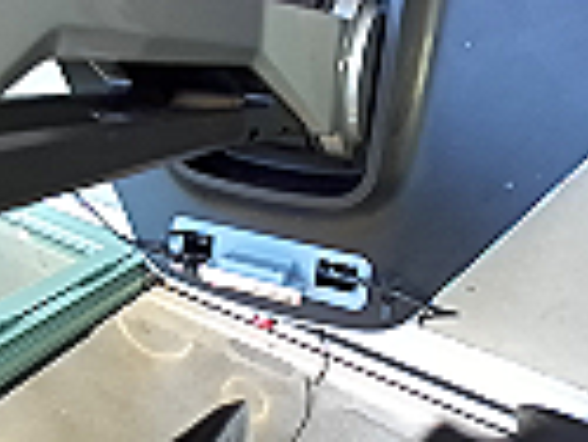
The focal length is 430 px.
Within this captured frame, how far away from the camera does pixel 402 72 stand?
337 millimetres

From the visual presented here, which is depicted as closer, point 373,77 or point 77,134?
point 77,134

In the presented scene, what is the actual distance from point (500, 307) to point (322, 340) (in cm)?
38.3

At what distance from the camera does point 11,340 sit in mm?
885

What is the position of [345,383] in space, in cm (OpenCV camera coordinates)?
(10.9, 34.0, 88.2)

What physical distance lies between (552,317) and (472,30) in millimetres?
511

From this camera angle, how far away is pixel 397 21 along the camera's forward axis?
1.058 feet

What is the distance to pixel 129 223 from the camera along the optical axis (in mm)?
524

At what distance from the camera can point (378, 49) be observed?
322 mm

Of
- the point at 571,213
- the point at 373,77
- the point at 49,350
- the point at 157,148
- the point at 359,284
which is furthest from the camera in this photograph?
the point at 49,350

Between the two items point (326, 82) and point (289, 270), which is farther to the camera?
point (289, 270)

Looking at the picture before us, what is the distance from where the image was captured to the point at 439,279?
14.83 inches

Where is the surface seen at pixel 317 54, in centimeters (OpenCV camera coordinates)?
(1.6, -10.8, 27.4)

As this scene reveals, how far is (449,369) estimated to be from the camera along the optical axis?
78.4 cm

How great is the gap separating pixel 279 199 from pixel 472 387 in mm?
613

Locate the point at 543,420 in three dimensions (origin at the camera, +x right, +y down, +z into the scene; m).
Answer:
(0.053, 0.043, 0.087)

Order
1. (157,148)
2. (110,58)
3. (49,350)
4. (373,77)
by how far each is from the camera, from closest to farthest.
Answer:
(110,58) → (157,148) → (373,77) → (49,350)

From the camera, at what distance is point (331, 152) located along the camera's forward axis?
35.7 centimetres

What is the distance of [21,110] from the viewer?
178 millimetres

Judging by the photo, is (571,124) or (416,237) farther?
(416,237)

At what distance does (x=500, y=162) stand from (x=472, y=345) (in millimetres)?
492

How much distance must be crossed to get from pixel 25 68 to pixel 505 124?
1.045 feet

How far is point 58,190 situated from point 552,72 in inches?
13.04
